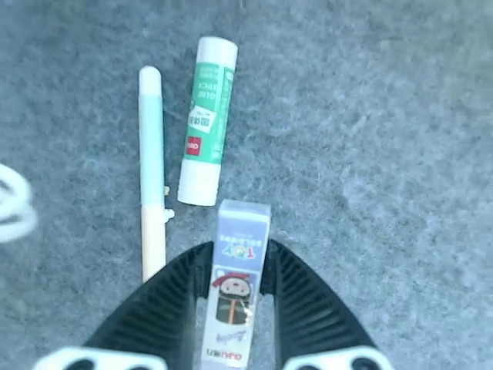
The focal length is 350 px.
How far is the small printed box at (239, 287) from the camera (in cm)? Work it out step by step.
True size ≈ 1.6 cm
Edge pixels: (210, 284), (258, 290)
Size in pixels = √((258 − 210)² + (290 − 284)²) = 48 px
Distance = focal length × true size / size in pixels = 350 × 1.6 / 48 = 11.7 cm
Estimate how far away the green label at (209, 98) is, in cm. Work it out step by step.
True size ≈ 4.7 cm
Edge pixels: (201, 160), (215, 64)
Size in pixels = √((215 − 201)² + (160 − 64)²) = 97 px
Distance = focal length × true size / size in pixels = 350 × 4.7 / 97 = 17.0 cm
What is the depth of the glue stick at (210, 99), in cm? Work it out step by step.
True size ≈ 8.1 cm
Edge pixels: (196, 205), (219, 37)
Size in pixels = √((219 − 196)² + (205 − 37)²) = 170 px
Distance = focal length × true size / size in pixels = 350 × 8.1 / 170 = 16.7 cm
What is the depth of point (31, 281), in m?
0.20
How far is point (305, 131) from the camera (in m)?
0.18
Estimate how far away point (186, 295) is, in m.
0.10
